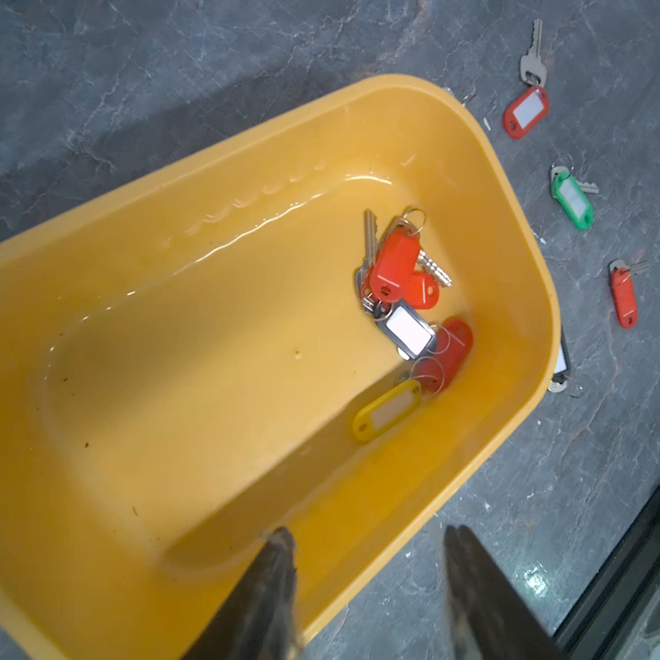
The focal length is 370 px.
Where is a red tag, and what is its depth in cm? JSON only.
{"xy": [525, 113], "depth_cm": 27.6}
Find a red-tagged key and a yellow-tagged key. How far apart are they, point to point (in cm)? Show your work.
Red-tagged key: at (397, 259), depth ≈ 21.9 cm
Yellow-tagged key: at (400, 400), depth ≈ 22.1 cm
Difference in the image plane ≈ 7.8 cm
Depth difference = 22.1 - 21.9 = 0.2 cm
Straight-line distance = √(difference in the image plane² + depth difference²) = √(7.8² + 0.2²) = 7.8 cm
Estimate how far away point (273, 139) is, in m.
0.142
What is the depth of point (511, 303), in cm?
21.4
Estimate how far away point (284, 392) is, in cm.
20.1
